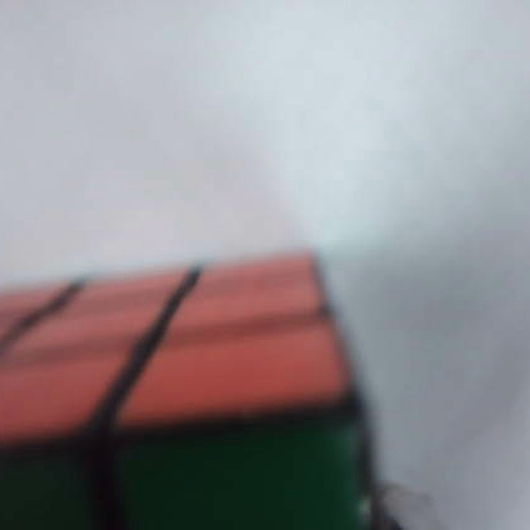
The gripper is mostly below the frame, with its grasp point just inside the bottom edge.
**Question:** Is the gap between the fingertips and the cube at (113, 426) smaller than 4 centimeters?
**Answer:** Nope

